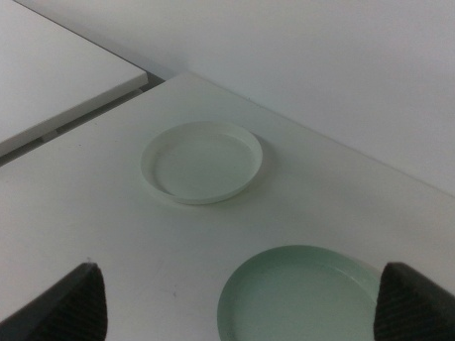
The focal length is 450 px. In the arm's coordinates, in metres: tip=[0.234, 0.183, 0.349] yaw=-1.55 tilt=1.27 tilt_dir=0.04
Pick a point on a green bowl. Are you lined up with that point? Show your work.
Green bowl: pixel (307, 297)
Going straight down, the gripper lands: below the picture
Offset right in the picture ≈ 0.075 m
Offset up in the picture ≈ 0.248 m
Picture right, in the arm's axes = (cos(yaw), sin(yaw)) = (cos(-1.55), sin(-1.55)) = (0.021, -1.000)
Picture up, in the arm's axes = (-sin(yaw), cos(yaw)) = (1.000, 0.021)
Move = offset right · picture right + offset up · picture up = 0.075 · (0.021, -1.000) + 0.248 · (1.000, 0.021) = (0.250, -0.070) m
New position = tip + move = (0.234, 0.183) + (0.250, -0.070) = (0.484, 0.113) m
Distance to move = √(0.250² + (-0.070)²) = 0.260 m
Lined up (within 0.02 m)? 0.260 ≥ 0.02, so no
